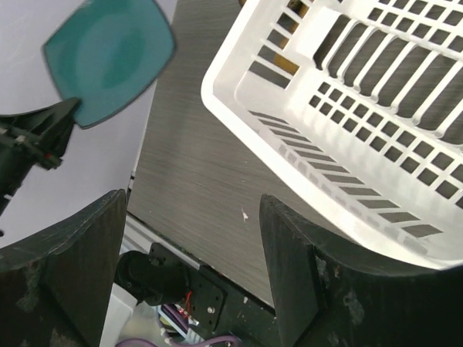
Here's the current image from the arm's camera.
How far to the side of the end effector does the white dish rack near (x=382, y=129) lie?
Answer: Right by 20.9 centimetres
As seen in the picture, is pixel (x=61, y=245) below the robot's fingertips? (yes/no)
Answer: Yes
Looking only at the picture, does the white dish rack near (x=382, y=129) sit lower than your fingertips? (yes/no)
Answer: No
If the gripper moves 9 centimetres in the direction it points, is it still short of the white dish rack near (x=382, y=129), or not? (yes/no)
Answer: Yes
